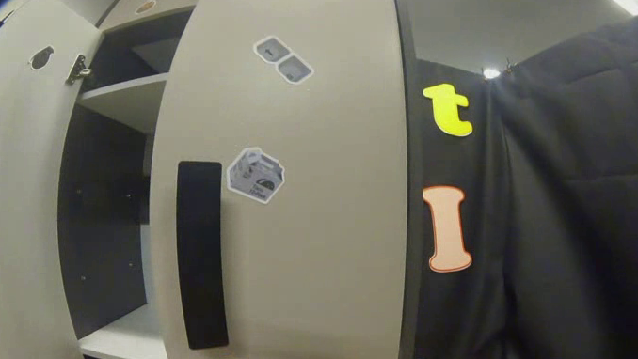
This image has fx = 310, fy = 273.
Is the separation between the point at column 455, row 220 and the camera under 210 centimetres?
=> yes
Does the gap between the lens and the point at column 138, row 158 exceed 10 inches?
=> yes
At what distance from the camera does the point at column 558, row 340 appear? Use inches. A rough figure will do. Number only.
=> 23
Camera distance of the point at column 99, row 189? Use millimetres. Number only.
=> 499
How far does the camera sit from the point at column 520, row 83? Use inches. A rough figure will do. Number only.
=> 36
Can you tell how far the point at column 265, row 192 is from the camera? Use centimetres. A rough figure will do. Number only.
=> 26
